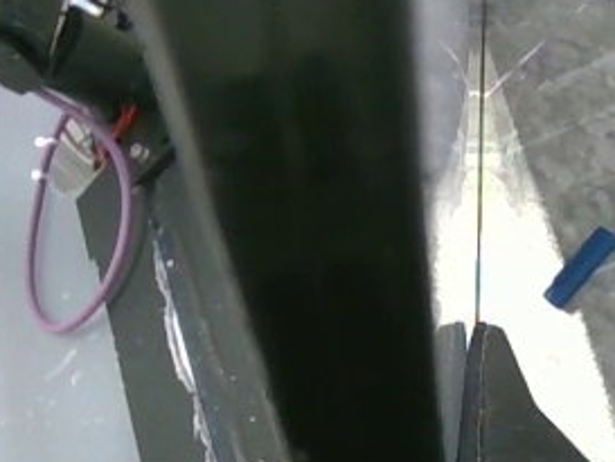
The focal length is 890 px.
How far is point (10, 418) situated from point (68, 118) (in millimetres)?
237

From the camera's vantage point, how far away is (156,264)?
60.1 centimetres

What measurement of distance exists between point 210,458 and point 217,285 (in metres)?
0.106

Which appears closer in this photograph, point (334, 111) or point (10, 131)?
point (334, 111)

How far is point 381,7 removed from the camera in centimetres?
4.7

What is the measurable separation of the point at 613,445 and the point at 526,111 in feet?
0.567

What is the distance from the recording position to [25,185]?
769 millimetres

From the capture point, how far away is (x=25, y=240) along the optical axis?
73.6 centimetres

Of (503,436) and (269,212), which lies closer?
(269,212)

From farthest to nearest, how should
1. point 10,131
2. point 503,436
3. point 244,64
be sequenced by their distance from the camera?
point 10,131 → point 503,436 → point 244,64

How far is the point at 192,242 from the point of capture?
586 millimetres

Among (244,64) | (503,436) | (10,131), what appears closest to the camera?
(244,64)

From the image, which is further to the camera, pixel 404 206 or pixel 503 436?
pixel 503 436

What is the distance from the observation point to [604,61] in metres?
0.407

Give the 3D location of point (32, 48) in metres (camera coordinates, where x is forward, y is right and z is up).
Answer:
(0.612, -0.172, 0.117)

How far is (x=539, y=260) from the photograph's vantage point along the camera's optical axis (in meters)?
0.396

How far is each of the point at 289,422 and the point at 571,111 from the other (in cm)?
38.0

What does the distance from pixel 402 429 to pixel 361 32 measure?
0.090 ft

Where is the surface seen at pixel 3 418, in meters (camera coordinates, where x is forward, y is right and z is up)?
(0.669, -0.207, -0.131)

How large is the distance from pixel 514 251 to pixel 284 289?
0.367 metres

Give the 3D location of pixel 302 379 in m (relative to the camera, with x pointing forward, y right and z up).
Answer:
(0.058, 0.000, -0.010)

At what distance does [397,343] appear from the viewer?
0.057m

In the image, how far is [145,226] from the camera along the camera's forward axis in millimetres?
625
